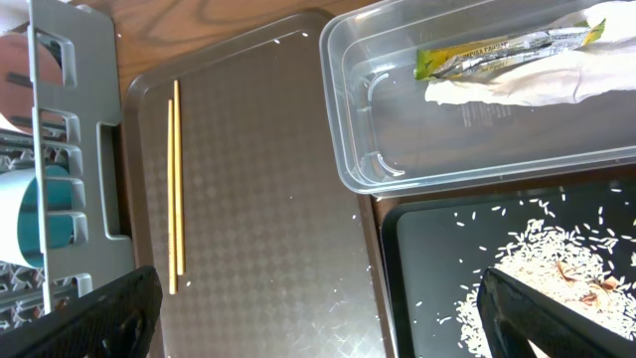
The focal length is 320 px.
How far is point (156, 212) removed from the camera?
1.338ft

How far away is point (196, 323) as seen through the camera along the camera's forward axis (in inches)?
15.02

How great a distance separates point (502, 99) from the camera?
0.887 ft

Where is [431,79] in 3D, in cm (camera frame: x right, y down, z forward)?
(10.0, -8.4, 27.5)

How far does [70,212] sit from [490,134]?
0.444 metres

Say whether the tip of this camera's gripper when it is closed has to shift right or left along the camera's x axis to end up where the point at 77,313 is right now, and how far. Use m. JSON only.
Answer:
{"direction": "left", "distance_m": 0.051}

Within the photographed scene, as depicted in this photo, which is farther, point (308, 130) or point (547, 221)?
point (308, 130)

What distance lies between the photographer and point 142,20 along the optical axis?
1.427 ft

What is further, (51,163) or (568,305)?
(51,163)

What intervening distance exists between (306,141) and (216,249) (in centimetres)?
16.5

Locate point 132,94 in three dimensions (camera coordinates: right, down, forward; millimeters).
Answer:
(-244, -110, 428)

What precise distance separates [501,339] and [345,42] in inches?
8.88

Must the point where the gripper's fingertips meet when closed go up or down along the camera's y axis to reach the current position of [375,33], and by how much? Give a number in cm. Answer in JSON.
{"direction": "up", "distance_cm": 15.0}

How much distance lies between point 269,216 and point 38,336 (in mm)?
297

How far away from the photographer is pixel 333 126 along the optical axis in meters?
0.232

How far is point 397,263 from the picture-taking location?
0.309m

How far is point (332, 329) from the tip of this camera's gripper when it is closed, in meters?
0.260

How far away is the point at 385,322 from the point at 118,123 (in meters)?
0.414

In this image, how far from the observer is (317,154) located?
13.43 inches

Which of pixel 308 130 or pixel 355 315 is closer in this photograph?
pixel 355 315

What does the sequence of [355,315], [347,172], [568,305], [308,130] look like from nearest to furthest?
[347,172]
[568,305]
[355,315]
[308,130]

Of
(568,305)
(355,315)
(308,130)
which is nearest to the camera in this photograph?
(568,305)

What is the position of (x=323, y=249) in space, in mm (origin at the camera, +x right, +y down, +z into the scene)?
(9, 74, 334)

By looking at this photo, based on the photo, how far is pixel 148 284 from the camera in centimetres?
9.1

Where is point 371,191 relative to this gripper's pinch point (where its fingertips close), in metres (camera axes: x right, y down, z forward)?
(0.039, -0.025, 0.129)

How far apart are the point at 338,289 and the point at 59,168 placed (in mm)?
339

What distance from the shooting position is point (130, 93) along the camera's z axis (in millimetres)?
428
